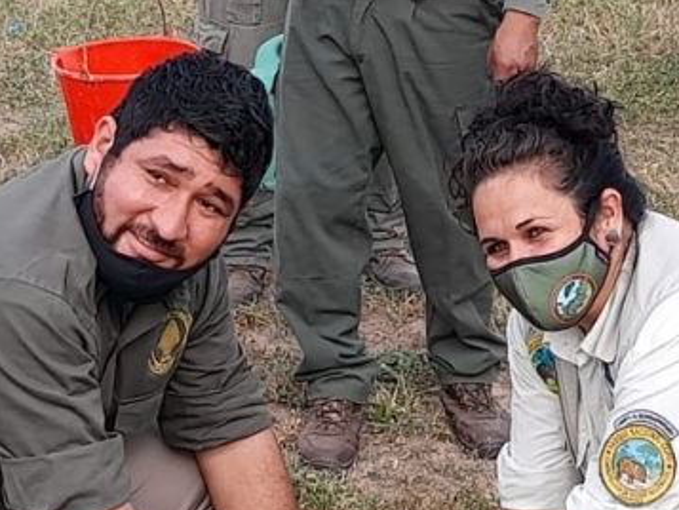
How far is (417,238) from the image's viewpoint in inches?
167

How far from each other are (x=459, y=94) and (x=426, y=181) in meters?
0.21

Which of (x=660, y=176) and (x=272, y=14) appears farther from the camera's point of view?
(x=660, y=176)

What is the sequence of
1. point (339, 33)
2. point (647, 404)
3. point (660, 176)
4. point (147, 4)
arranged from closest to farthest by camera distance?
point (647, 404) → point (339, 33) → point (660, 176) → point (147, 4)

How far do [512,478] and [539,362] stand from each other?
209 mm

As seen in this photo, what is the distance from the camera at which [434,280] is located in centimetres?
429

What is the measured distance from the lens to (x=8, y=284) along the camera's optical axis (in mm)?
2674

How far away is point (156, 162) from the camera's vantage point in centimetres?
274

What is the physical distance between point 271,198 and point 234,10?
0.58 m

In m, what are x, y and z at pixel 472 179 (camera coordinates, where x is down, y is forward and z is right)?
(-0.11, 2.72, 0.20)

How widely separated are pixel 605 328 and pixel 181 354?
0.76 metres

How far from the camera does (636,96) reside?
22.5 ft

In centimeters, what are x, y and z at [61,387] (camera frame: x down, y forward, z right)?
(19, 270, -40)

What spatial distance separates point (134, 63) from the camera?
4.96m

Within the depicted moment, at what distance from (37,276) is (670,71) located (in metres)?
4.82

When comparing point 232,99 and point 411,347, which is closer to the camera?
point 232,99

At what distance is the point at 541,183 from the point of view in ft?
8.70

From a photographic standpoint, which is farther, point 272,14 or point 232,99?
point 272,14

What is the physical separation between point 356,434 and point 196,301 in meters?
1.27

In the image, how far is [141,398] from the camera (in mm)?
3092

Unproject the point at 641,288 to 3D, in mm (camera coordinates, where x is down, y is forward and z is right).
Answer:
(49, 2699, 441)

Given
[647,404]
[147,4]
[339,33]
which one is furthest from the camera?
[147,4]

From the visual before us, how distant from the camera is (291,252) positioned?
430cm
